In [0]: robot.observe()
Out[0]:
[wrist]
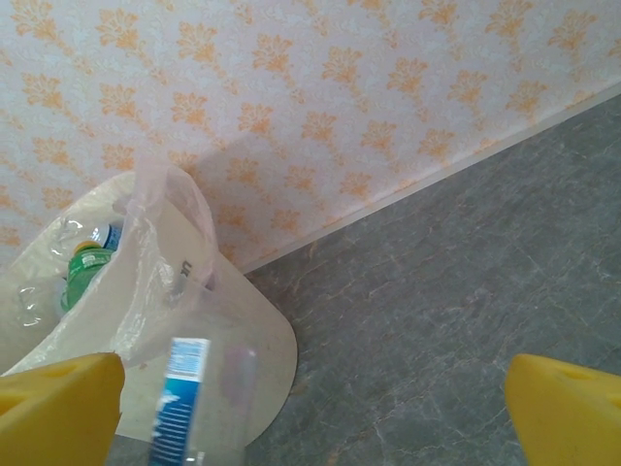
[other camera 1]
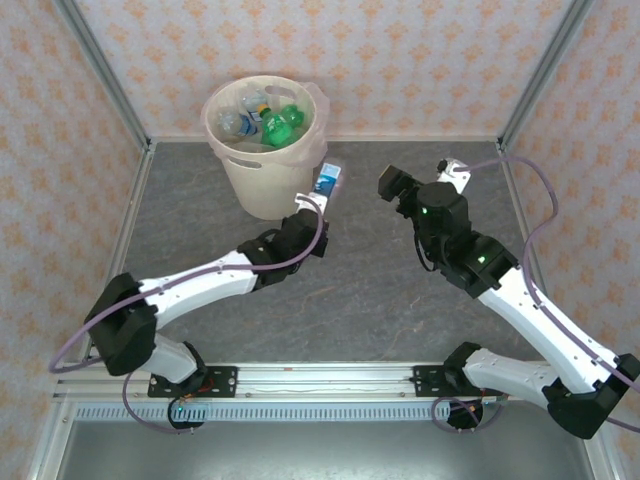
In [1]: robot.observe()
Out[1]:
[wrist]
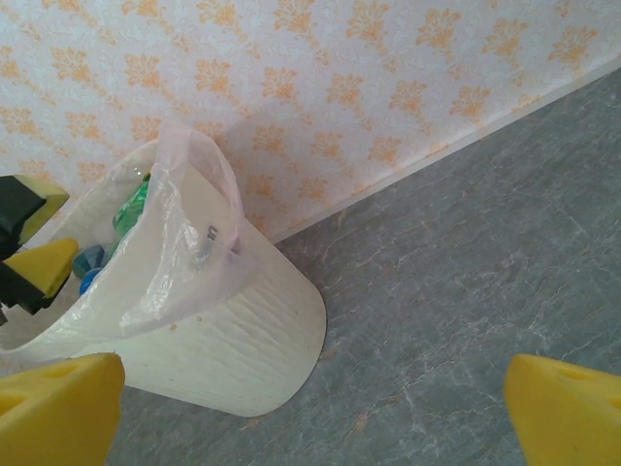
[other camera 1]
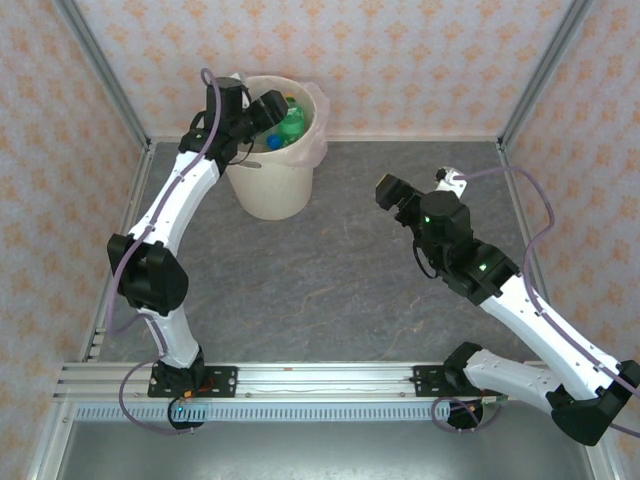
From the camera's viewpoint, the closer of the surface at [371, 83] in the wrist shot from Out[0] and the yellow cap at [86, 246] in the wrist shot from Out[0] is the yellow cap at [86, 246] in the wrist shot from Out[0].
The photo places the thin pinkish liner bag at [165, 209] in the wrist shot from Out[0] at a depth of 335 millimeters.
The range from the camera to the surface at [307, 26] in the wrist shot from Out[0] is 477 millimeters.
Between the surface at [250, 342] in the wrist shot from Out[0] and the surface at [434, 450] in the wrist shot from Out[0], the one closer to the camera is the surface at [434, 450] in the wrist shot from Out[0].
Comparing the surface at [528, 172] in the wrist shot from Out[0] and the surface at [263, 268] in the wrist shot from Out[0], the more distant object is the surface at [263, 268] in the wrist shot from Out[0].
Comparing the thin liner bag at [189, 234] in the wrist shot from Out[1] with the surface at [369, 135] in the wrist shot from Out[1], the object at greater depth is the surface at [369, 135] in the wrist shot from Out[1].
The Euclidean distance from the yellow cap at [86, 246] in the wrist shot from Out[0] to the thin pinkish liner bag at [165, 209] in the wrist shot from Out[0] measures 151 millimeters.
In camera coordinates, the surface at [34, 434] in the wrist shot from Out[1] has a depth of 65 millimeters.
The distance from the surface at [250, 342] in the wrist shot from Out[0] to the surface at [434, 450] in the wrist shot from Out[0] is 222 millimeters.
